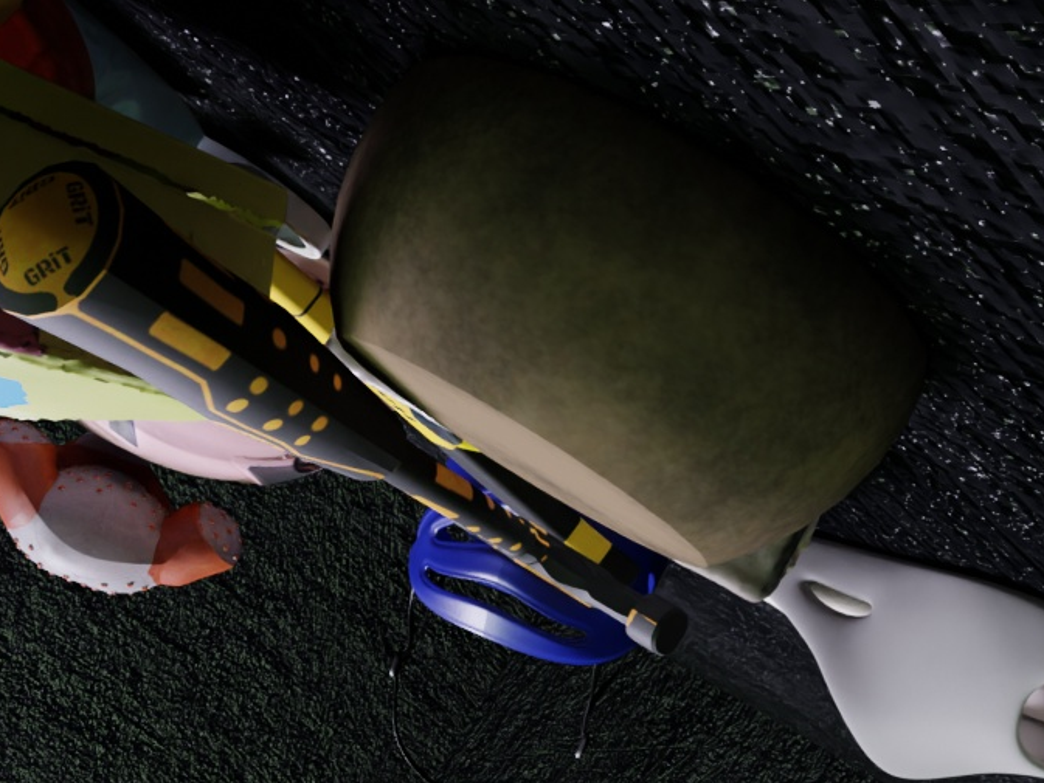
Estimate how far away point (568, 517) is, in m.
0.486
